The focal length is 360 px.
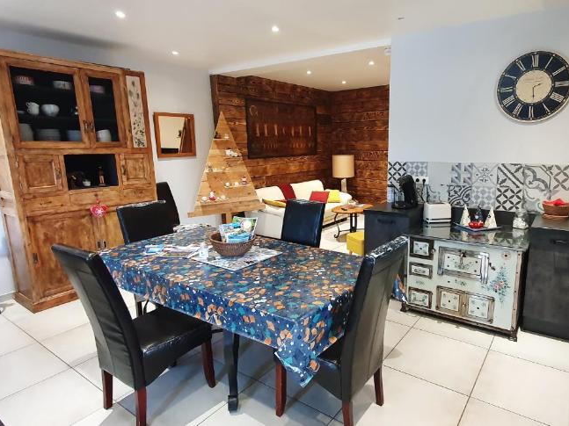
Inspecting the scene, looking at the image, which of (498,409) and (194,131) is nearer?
(498,409)

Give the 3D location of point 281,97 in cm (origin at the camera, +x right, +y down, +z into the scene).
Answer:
(0, -191, 604)

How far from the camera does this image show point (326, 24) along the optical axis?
3.04 metres

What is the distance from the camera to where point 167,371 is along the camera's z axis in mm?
2447

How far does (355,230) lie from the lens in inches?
216

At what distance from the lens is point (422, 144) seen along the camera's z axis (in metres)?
3.18

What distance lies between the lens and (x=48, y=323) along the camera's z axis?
3.26 metres

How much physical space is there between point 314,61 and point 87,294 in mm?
3414

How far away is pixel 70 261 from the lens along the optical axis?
1.71m

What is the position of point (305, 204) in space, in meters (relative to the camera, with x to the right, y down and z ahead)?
(0.18, -0.07, 2.69)

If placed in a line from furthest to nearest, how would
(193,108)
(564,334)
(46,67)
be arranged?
(193,108) → (46,67) → (564,334)

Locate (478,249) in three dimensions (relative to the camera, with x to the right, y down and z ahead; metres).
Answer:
(1.40, 0.26, 2.41)

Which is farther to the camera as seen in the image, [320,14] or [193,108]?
[193,108]

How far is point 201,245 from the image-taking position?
2.50 metres

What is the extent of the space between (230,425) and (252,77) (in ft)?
15.5

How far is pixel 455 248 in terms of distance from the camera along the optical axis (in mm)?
2520

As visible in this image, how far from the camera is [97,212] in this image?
12.2 ft

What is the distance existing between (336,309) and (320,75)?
175 inches

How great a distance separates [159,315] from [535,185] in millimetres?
2882

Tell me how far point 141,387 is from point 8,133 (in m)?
2.55

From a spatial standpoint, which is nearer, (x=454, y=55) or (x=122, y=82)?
(x=454, y=55)

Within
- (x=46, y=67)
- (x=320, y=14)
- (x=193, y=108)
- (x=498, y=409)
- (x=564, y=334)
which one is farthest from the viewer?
(x=193, y=108)

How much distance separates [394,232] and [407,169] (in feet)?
2.40
